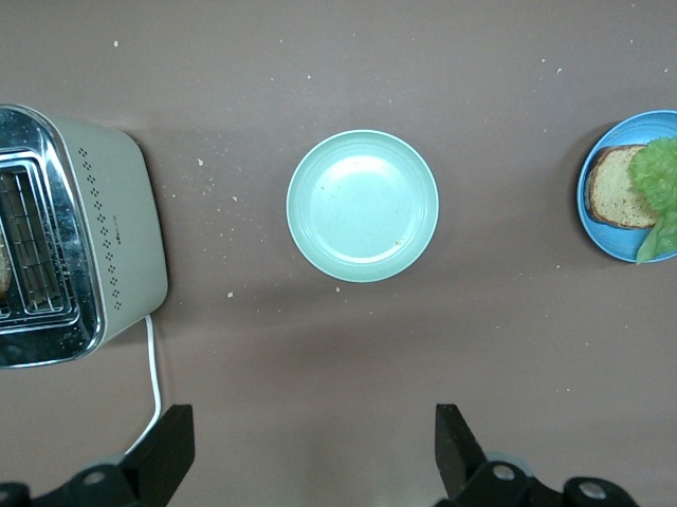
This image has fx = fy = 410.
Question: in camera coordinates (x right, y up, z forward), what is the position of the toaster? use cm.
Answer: [-24.6, -1.0, 38.6]

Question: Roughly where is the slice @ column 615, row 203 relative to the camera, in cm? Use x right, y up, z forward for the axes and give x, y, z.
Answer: [36.1, 7.2, 53.7]

